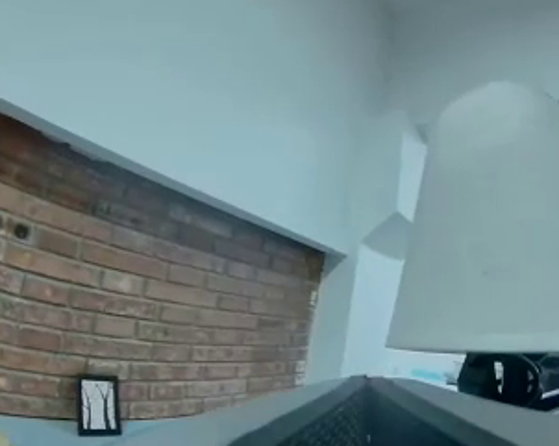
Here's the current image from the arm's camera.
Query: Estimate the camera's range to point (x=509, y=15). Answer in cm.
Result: About 101.9 centimetres.
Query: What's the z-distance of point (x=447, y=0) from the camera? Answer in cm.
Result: 137.5 centimetres or so.
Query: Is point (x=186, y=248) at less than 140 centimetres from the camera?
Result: yes
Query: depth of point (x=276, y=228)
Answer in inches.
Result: Point (x=276, y=228) sits about 39.0 inches away.
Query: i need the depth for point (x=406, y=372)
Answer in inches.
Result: 68.2 inches.
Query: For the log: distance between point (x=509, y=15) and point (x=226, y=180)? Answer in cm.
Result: I get 175.0 centimetres.
